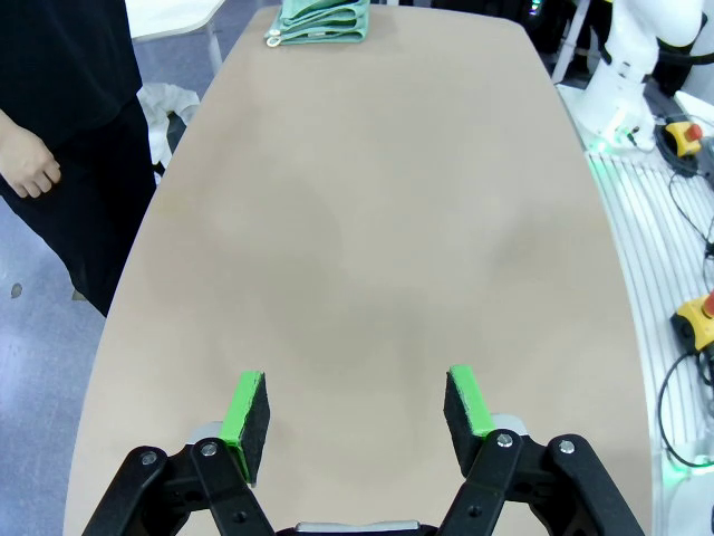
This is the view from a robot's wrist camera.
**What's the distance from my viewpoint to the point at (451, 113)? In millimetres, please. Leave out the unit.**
559

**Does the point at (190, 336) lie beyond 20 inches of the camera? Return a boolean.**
false

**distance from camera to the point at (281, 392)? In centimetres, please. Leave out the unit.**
35.9

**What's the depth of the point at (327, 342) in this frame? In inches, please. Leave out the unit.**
15.1

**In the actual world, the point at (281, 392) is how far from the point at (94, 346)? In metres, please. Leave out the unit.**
1.313

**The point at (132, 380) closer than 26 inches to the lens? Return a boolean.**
true

